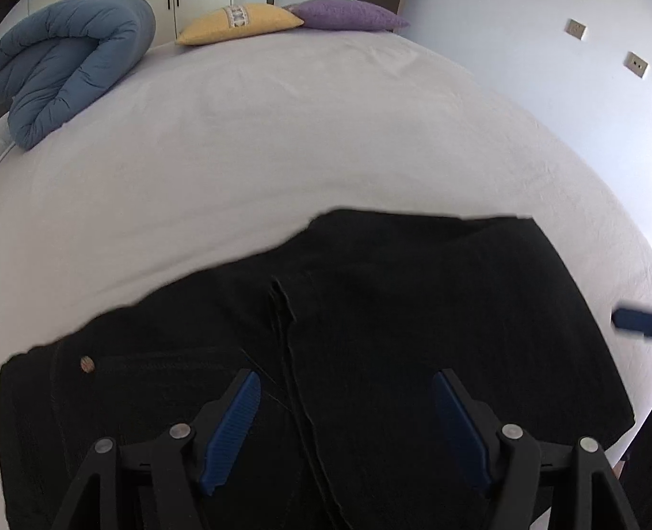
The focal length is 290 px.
the point at 358,335 z distance from camera:
17.6 centimetres
lens-to-point at 578,338 distance:
17.0 centimetres
camera-to-point at 453,399 distance:
8.0 centimetres
closer to camera (the point at 345,85 vs the point at 335,375):
the point at 335,375
viewer distance to the point at 148,85:
48.2 centimetres
viewer distance to the point at 425,463:
13.1 centimetres
